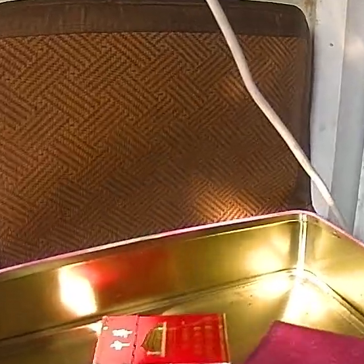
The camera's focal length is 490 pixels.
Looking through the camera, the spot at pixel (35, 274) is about 33.5 cm away.
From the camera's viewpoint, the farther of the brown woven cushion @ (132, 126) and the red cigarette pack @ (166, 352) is the brown woven cushion.
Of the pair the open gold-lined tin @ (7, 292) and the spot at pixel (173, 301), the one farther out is the spot at pixel (173, 301).
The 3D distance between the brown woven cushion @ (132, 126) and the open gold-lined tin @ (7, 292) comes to 16.4 cm.
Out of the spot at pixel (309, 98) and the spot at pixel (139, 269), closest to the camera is the spot at pixel (139, 269).
